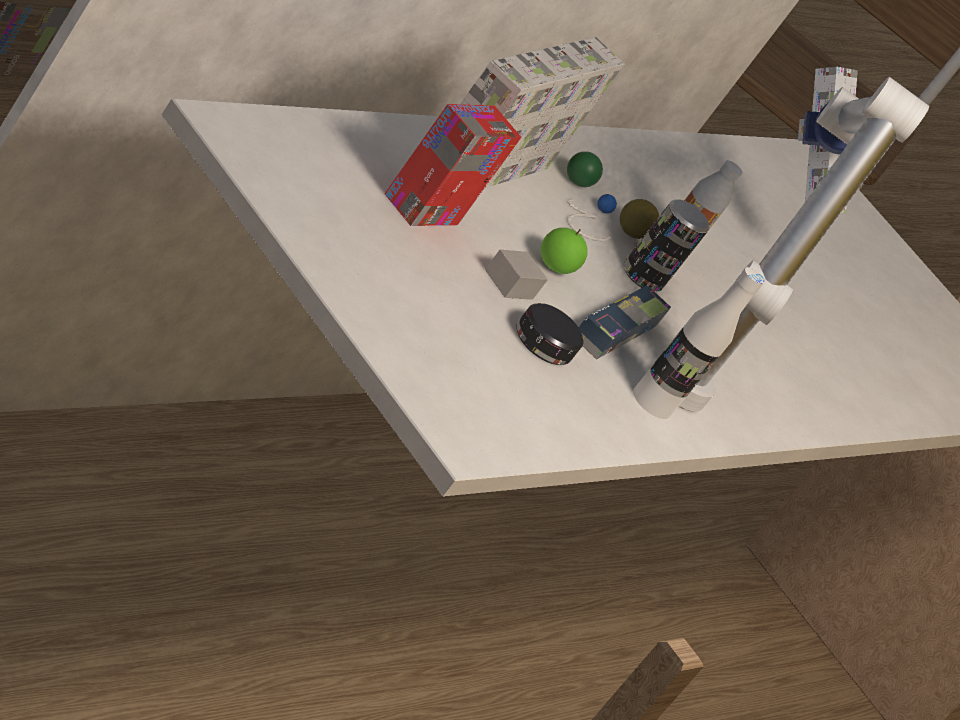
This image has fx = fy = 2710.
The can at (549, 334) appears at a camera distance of three hundred forty-four centimetres.
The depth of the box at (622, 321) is three hundred fifty-seven centimetres.
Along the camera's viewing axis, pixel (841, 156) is three hundred forty-eight centimetres out.
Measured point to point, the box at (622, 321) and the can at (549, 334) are seventeen centimetres apart.
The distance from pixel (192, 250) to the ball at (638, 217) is seventy centimetres.
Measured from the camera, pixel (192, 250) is four hundred seven centimetres away.
